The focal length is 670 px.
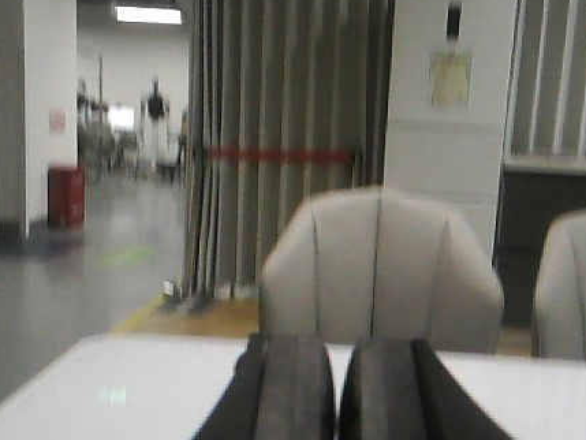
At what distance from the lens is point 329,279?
1.364 m

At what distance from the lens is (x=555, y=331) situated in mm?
1211

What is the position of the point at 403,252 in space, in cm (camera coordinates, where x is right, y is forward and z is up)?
(22.9, 137.2, -6.7)

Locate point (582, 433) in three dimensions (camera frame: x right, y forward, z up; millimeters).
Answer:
(298, 672, -220)

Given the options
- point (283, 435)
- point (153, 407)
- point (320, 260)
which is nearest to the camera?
point (283, 435)

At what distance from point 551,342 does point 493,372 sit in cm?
43.3

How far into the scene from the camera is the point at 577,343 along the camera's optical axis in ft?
4.119

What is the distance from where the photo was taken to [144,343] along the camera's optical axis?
0.875 meters

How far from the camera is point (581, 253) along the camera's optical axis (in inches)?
51.31

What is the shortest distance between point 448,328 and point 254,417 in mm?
1254

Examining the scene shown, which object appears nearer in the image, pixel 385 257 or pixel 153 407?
pixel 153 407

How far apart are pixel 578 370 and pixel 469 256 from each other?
47.1 cm

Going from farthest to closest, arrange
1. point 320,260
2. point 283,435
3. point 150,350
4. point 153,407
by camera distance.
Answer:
point 320,260, point 150,350, point 153,407, point 283,435

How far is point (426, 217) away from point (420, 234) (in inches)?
1.54

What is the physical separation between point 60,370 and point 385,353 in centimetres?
72.3

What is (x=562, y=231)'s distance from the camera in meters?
1.319

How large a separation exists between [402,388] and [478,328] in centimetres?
121.2

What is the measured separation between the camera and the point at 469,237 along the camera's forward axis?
134.1 centimetres

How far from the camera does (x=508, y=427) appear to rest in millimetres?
682

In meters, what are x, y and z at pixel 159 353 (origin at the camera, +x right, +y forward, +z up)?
(-0.164, 0.842, -0.164)

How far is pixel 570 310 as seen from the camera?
1247 mm

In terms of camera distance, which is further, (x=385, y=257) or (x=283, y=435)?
(x=385, y=257)
